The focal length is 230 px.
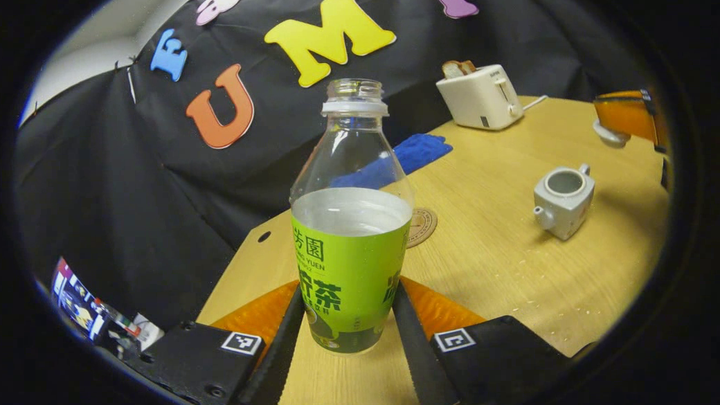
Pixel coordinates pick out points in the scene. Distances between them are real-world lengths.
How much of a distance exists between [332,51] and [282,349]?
703 mm

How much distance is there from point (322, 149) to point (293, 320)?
10.1 cm

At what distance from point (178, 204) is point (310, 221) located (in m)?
0.868

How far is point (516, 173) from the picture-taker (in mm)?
280

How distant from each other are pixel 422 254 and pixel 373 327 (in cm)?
15.8

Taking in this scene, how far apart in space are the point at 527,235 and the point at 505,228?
0.032 metres

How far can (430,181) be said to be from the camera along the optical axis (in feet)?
1.318

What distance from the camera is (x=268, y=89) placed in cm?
54.8

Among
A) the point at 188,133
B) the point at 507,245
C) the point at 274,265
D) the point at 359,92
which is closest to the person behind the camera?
the point at 359,92

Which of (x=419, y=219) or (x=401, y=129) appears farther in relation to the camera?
(x=401, y=129)

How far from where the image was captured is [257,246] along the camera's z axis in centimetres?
54.4

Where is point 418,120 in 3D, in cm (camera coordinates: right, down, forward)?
(17.8, -27.5, 60.1)

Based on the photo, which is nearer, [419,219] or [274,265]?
[419,219]

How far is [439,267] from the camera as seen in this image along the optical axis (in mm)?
228

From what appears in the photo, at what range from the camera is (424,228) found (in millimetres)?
296

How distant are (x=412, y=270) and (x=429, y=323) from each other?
165mm

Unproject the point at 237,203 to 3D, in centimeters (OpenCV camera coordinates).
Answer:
(-44.5, 0.7, 72.2)

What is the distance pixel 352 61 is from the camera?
50.9 centimetres

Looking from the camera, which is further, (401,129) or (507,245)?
(401,129)

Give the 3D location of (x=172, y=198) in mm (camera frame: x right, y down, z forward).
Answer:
(-718, -7, 624)

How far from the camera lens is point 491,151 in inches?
14.55

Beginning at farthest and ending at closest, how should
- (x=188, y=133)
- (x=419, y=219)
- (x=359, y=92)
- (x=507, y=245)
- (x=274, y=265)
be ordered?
(x=188, y=133)
(x=274, y=265)
(x=419, y=219)
(x=507, y=245)
(x=359, y=92)

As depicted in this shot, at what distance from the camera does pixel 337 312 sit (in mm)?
105
